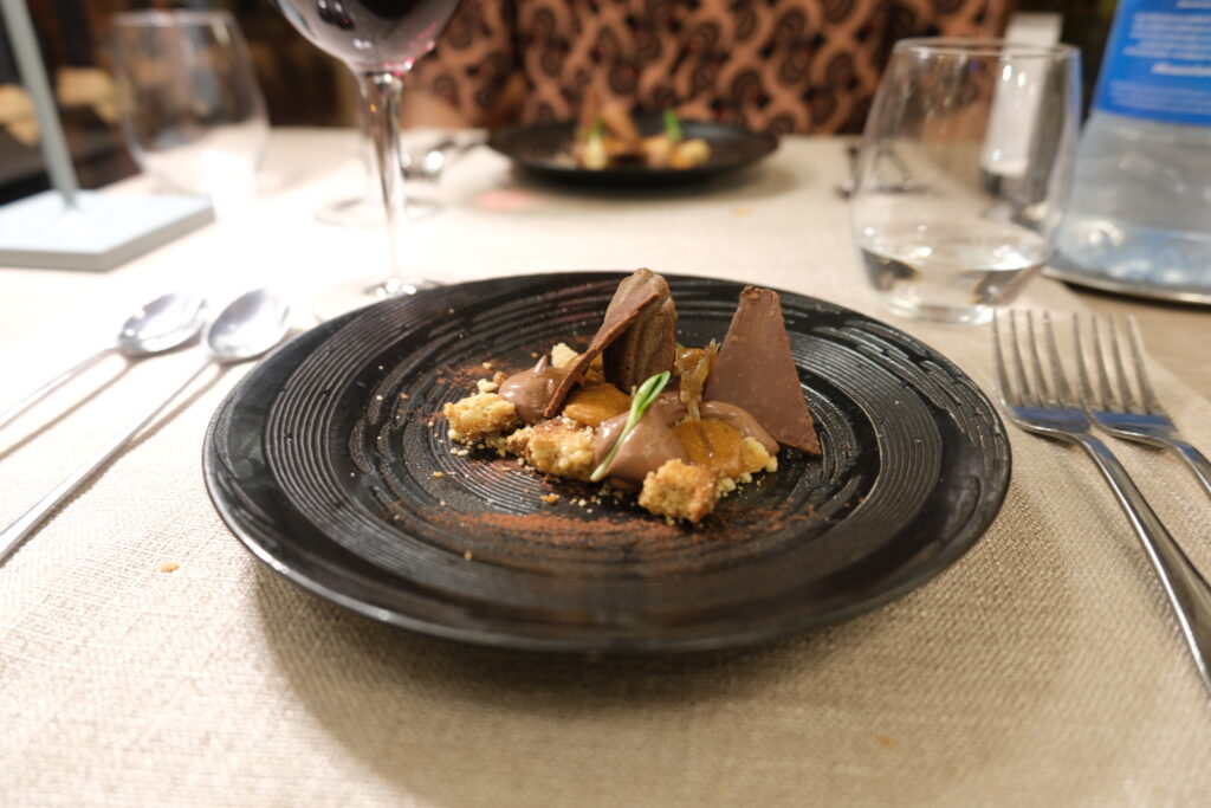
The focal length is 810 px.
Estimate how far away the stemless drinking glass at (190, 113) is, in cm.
53.2
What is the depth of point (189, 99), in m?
0.49
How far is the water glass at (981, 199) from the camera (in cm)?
35.2
